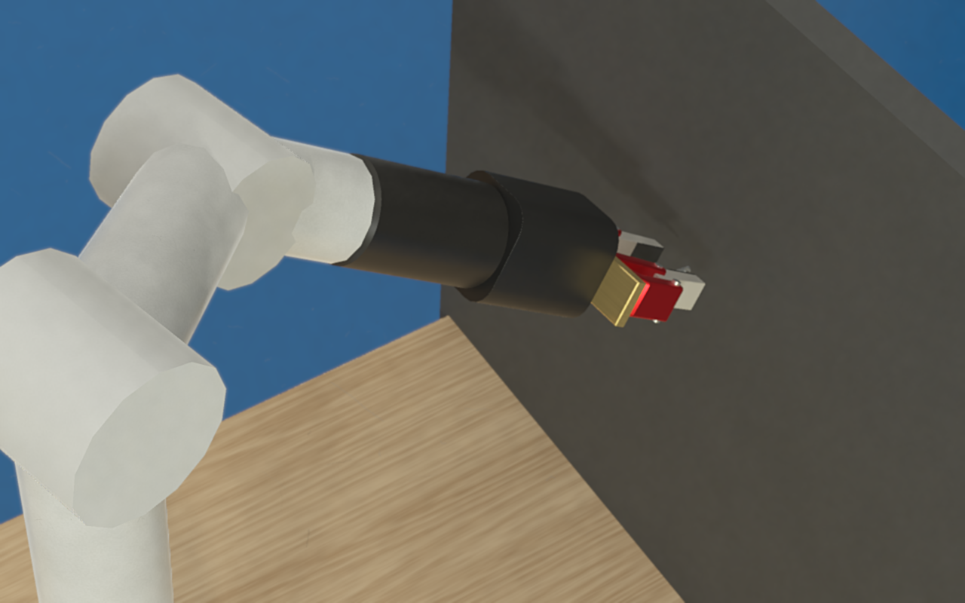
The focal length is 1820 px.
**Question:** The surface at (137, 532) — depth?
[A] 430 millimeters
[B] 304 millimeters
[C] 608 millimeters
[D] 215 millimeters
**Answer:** [C]

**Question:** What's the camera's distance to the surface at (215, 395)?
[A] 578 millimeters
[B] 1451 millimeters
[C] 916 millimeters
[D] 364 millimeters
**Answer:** [A]

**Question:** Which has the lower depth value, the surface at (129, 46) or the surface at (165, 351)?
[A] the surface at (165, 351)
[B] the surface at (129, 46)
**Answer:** [A]

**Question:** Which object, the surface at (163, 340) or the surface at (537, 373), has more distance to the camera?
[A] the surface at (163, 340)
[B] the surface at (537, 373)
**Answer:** [B]

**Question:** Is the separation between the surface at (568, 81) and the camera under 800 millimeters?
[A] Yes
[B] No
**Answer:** [B]

